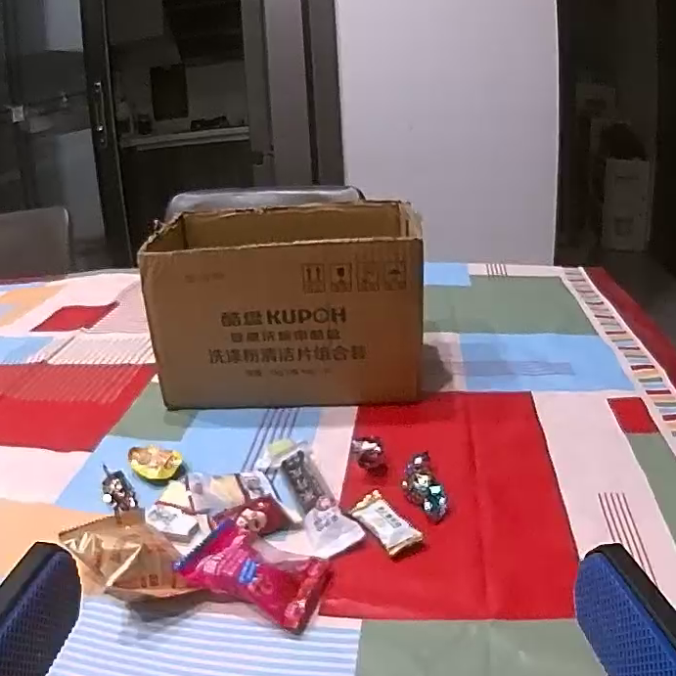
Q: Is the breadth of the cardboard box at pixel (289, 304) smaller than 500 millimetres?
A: yes
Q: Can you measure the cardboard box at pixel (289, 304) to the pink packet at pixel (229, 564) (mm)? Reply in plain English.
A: Straight-line distance, the cardboard box at pixel (289, 304) to the pink packet at pixel (229, 564): 229 millimetres.
